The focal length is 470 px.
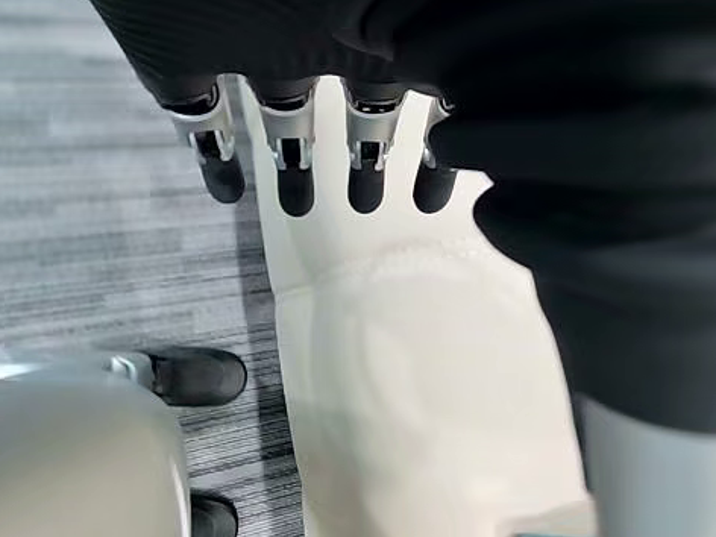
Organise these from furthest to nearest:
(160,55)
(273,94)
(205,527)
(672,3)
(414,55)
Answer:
(205,527), (273,94), (160,55), (414,55), (672,3)

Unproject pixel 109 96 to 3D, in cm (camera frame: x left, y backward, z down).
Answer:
(31.0, -60.2, -21.5)

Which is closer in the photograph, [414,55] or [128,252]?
[414,55]

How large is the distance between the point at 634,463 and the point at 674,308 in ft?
0.09

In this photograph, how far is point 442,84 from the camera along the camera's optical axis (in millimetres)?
66

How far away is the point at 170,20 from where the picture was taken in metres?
0.08

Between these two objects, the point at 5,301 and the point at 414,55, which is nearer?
the point at 414,55

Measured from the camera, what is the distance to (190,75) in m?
0.10

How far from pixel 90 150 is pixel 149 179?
76 mm

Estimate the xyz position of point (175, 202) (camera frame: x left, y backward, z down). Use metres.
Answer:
(0.227, -0.591, -0.082)

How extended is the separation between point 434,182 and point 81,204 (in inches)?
20.71

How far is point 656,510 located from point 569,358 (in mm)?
24

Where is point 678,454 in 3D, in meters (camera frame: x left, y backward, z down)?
(-0.042, -0.061, 0.024)

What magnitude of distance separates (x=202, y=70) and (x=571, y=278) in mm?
77

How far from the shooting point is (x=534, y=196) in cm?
6.3

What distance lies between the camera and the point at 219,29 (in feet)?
0.27

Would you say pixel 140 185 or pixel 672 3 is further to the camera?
pixel 140 185

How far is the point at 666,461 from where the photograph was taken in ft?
0.20

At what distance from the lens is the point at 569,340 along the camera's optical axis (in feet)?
0.22

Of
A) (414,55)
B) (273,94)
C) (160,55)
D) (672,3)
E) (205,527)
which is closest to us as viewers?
(672,3)

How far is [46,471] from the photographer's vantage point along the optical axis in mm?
184

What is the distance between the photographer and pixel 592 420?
70 mm

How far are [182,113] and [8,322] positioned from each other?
524mm
